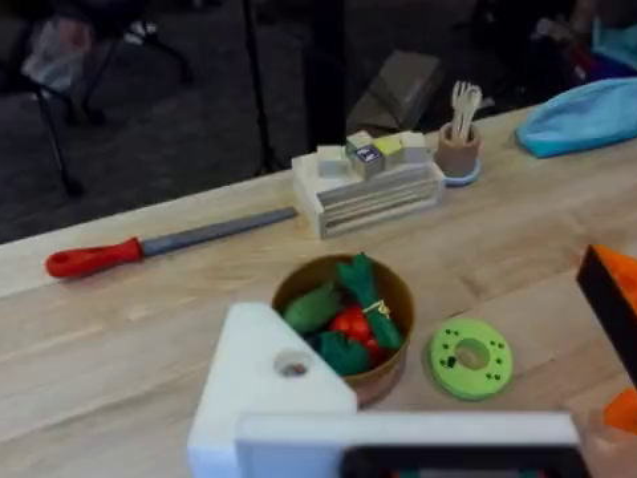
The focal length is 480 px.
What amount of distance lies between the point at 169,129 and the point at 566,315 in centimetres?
201.9

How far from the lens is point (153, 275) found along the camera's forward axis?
61.3 cm

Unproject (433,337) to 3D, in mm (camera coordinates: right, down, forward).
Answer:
(130, 112, 538)

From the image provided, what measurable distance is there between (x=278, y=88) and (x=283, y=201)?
1.854m

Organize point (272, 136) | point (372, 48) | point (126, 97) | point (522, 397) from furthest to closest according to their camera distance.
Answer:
point (372, 48) → point (126, 97) → point (272, 136) → point (522, 397)

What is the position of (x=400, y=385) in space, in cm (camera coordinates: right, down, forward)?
(8.7, 15.5, 50.5)

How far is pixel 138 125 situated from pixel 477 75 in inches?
66.20

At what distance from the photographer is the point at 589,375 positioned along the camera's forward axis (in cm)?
50.4

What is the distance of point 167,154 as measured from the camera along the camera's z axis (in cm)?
212.2

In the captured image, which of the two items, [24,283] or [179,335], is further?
[24,283]

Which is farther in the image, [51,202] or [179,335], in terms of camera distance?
[51,202]

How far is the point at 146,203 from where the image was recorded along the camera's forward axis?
1.937 m

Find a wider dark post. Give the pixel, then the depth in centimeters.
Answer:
(325, 60), 158.6 centimeters

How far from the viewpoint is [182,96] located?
2.401 meters

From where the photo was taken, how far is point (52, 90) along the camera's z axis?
6.725 feet

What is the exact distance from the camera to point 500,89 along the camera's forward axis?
2.148m

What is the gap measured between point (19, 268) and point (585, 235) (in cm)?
73.3

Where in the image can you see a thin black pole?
(254,80)

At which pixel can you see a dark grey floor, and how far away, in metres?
(185, 133), 2.215 metres

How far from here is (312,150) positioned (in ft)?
6.219
